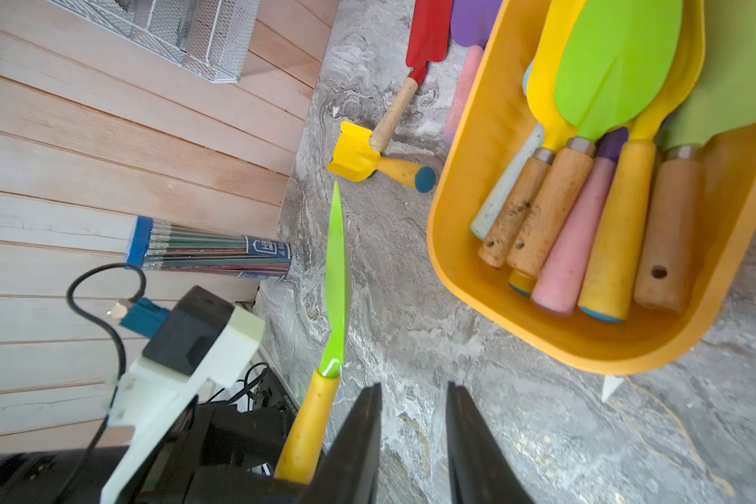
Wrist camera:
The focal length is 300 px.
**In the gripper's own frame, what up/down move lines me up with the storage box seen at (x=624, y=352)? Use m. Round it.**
0.03 m down

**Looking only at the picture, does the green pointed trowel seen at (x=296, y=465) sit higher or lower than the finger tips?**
lower

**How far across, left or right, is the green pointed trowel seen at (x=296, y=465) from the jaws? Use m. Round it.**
0.07 m to the left

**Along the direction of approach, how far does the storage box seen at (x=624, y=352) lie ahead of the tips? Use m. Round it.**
0.05 m

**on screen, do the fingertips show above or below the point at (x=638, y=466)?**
above

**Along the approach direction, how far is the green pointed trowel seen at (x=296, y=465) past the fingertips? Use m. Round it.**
0.04 m

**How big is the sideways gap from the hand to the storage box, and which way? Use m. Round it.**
0.10 m to the right

